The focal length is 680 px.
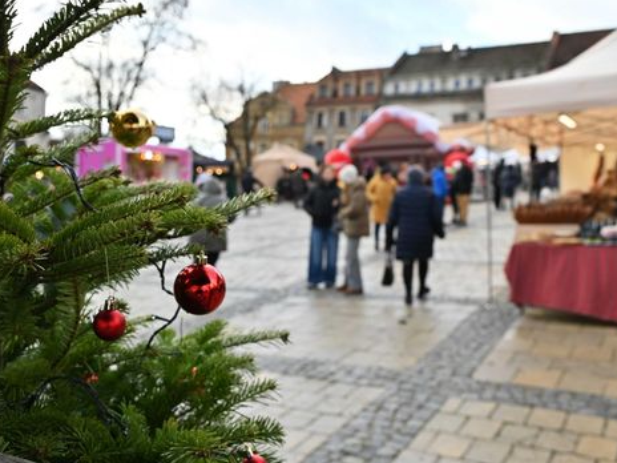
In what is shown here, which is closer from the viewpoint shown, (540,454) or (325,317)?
(540,454)

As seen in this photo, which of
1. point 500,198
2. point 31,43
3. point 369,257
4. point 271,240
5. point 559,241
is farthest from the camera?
point 500,198

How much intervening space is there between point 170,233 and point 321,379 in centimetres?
430

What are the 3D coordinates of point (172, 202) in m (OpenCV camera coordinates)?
(-0.21, -0.04, 1.06)

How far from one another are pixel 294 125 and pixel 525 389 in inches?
2296

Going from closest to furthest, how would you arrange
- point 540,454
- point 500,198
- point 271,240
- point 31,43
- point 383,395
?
point 31,43, point 540,454, point 383,395, point 271,240, point 500,198

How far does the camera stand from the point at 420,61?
63.2 m

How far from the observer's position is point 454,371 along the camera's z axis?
5.50 m

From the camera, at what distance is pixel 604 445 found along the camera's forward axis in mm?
3928

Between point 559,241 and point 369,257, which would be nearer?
point 559,241

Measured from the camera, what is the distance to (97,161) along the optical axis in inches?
532

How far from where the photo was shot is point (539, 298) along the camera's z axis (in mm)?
7460

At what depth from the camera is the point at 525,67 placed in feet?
188

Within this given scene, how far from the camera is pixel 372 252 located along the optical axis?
45.1 feet

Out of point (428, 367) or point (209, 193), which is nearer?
point (428, 367)

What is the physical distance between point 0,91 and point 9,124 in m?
0.19

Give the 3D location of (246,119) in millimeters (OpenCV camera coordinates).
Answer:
(-4391, -7984, 48056)

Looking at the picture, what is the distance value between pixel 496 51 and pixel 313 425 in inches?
2407

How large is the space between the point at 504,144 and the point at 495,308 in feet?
19.0

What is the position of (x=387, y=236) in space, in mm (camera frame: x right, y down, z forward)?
(1199, 70, 10280)

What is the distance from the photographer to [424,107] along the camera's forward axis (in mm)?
61454

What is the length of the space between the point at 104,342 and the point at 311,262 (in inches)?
324

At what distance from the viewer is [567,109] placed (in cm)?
723
